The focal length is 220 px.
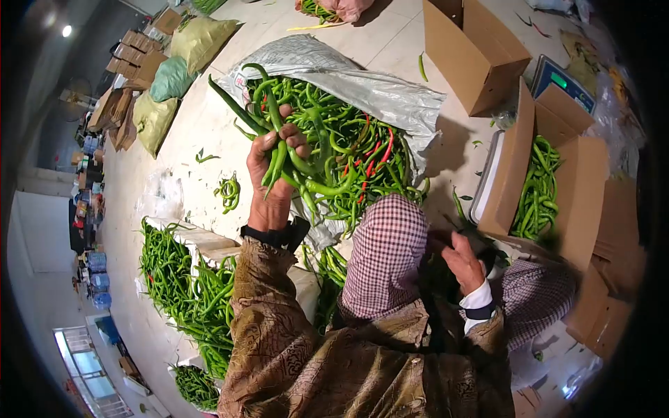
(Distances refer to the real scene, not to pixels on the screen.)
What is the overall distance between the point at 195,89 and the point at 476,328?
196.5 centimetres

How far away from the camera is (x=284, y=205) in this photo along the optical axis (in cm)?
33.6

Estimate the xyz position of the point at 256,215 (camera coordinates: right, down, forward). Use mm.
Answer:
(-112, 29, 326)

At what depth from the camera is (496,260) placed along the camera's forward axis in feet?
1.88

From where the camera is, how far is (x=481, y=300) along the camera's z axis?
10.63 inches

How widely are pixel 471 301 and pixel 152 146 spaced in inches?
79.97

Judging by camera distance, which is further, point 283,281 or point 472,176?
point 472,176

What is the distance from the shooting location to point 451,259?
0.33 metres

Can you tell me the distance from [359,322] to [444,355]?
0.18 metres

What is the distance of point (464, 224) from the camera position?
633mm

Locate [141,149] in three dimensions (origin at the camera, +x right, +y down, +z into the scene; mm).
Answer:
(-1873, -477, 1523)

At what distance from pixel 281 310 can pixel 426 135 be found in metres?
0.50

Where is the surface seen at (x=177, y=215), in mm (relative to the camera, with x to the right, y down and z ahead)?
(-961, 119, 1133)

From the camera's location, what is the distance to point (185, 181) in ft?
3.79

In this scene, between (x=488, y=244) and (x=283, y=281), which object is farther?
(x=488, y=244)

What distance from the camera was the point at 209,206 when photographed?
1.03m

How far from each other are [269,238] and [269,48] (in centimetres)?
76.5

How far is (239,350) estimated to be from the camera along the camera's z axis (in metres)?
0.21

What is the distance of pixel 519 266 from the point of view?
395 millimetres

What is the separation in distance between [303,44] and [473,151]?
74.0 centimetres
